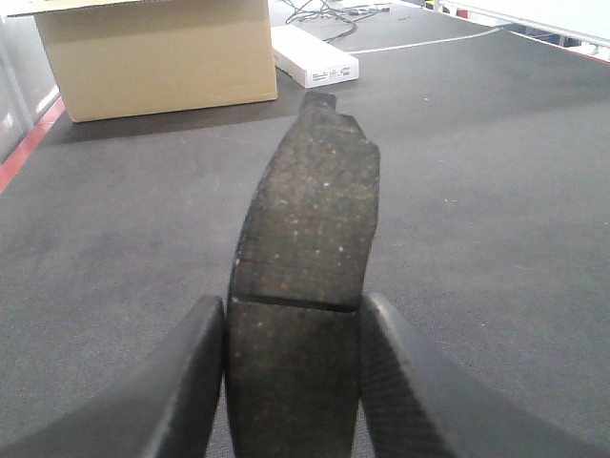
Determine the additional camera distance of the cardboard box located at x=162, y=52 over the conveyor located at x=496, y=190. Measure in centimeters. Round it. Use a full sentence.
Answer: Measured from the camera, the cardboard box located at x=162, y=52 sits behind the conveyor located at x=496, y=190 by 32 cm.
